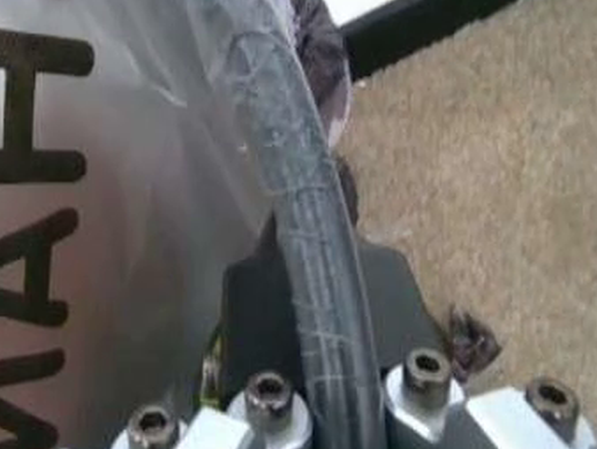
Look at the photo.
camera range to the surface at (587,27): 20.0in
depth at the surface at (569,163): 18.2in
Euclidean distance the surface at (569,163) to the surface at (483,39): 4.8in
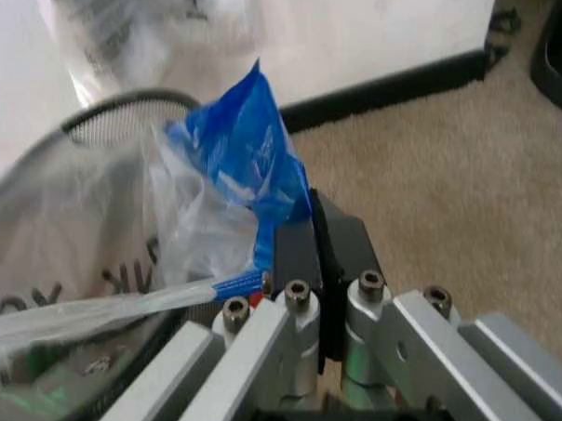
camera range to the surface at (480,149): 19.2in
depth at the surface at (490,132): 19.6in
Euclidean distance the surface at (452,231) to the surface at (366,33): 10.6in
